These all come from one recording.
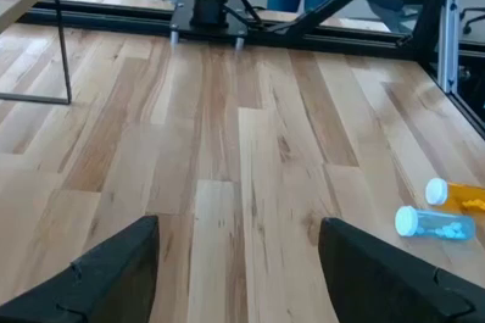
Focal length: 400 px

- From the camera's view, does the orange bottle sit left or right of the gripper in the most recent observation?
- right
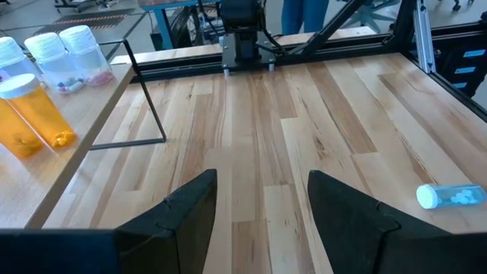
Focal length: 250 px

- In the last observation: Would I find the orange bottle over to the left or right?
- left
